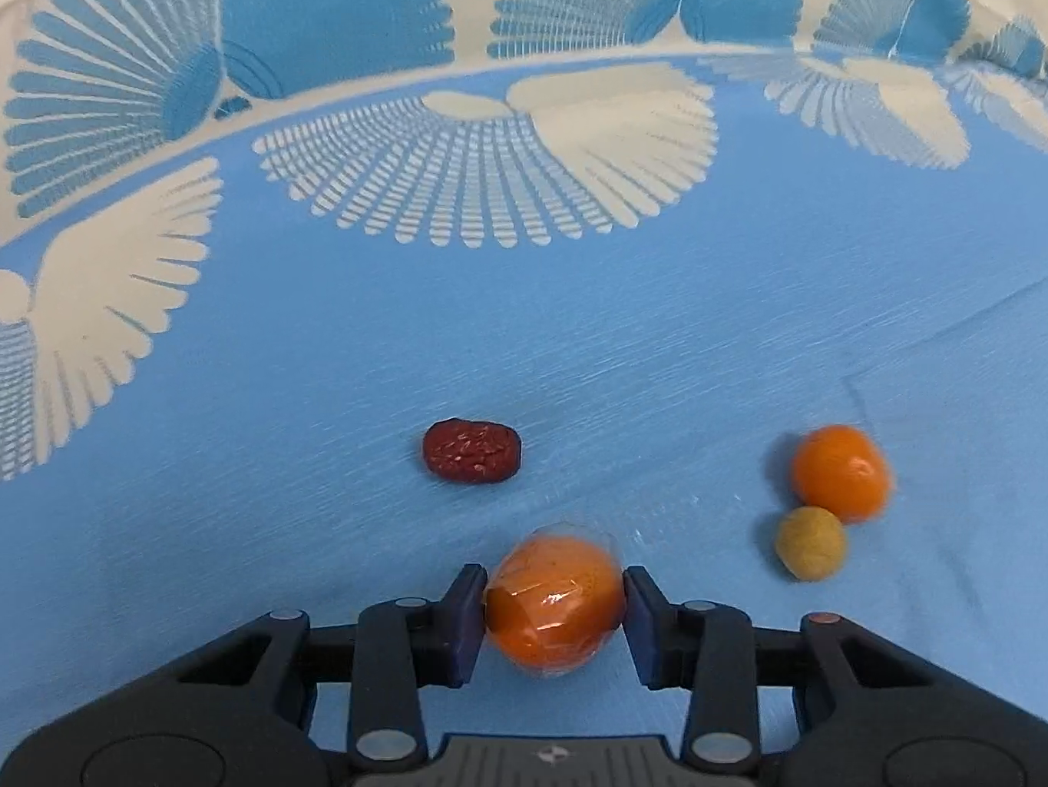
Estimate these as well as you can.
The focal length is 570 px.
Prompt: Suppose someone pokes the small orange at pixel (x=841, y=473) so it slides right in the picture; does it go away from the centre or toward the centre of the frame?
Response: Away from the centre

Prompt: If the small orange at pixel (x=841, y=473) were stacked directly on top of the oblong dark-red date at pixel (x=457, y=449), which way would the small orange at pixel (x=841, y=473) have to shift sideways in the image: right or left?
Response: Left

